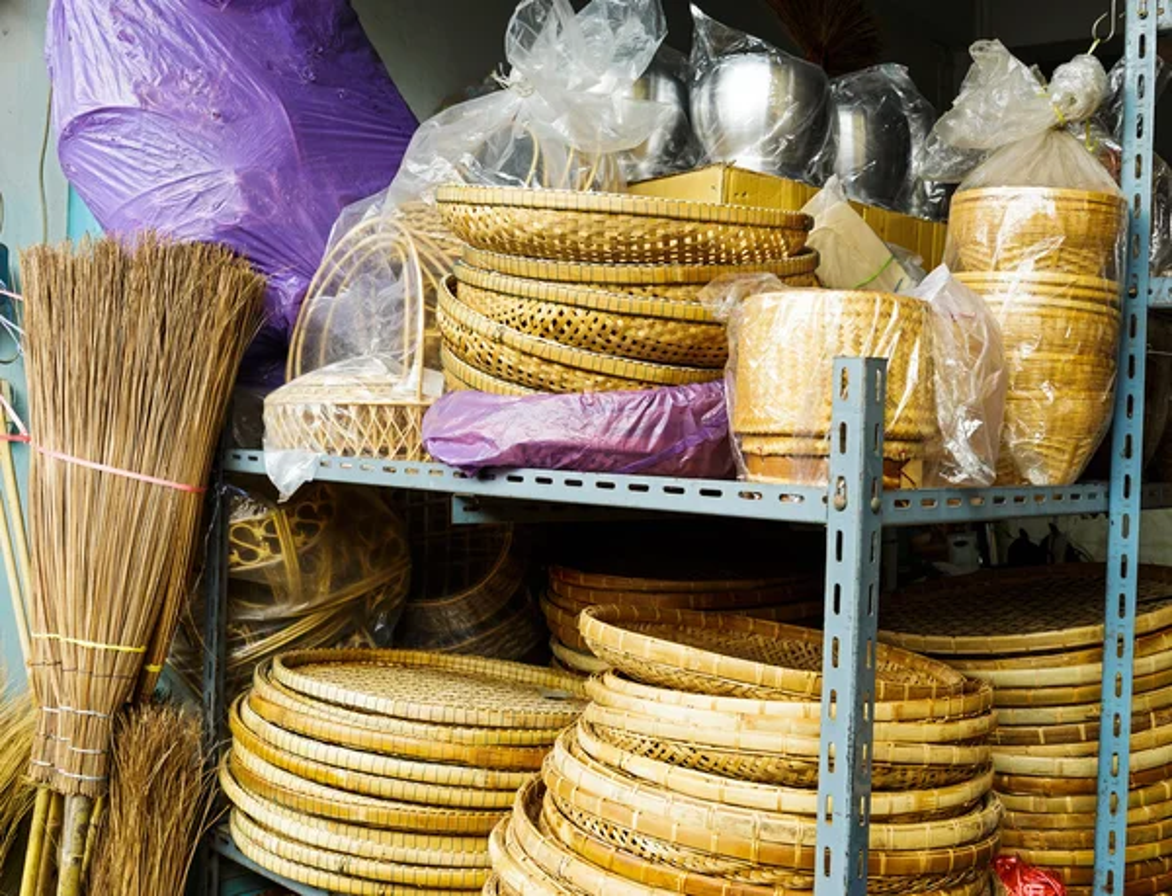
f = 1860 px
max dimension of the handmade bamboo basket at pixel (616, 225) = 1.3 feet
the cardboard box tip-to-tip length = 1.3 feet
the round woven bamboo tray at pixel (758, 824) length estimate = 1.4 feet
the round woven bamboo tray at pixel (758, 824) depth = 5.8 feet
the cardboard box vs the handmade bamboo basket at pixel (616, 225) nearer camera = the handmade bamboo basket
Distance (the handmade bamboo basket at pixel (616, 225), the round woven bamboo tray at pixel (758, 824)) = 2.1 feet
